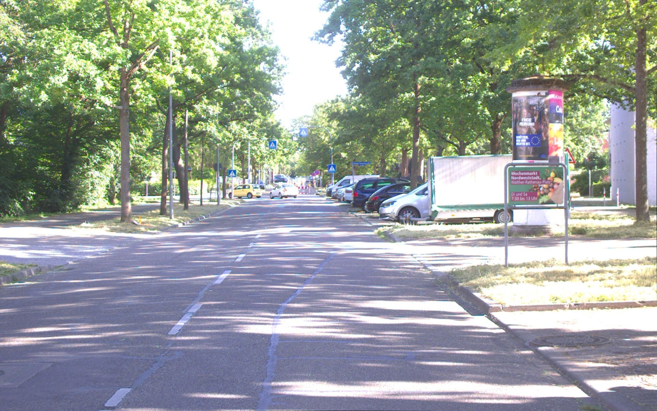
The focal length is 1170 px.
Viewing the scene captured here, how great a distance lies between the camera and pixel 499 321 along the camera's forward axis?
13.7 metres

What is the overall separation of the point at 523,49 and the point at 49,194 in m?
34.5

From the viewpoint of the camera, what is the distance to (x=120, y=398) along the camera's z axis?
28.0ft

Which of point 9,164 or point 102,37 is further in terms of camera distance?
point 9,164

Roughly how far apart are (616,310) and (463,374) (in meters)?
4.91

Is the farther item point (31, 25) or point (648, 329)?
point (31, 25)

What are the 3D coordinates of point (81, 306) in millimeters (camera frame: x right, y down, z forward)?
(-3229, 1371, 15441)

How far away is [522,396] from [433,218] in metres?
28.6

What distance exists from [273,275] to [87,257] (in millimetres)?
8490

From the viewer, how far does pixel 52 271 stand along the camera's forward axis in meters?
22.9

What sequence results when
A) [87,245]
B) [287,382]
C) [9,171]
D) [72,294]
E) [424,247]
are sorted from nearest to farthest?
[287,382] → [72,294] → [424,247] → [87,245] → [9,171]

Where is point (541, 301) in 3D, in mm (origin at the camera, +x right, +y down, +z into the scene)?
(2655, 1222, 14460)

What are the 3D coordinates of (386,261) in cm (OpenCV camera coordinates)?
(120, 118, 2333)

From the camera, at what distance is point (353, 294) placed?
53.4ft

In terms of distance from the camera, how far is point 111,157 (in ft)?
238

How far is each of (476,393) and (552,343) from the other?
2.81 meters

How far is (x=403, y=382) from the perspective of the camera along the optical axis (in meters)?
9.32

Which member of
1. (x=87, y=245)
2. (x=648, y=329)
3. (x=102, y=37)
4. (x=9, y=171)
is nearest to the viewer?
(x=648, y=329)

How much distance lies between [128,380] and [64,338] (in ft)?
9.65

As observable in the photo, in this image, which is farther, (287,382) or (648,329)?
(648,329)

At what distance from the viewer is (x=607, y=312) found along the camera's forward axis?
550 inches

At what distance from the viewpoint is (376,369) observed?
9.90 meters

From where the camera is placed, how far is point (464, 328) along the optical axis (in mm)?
12851
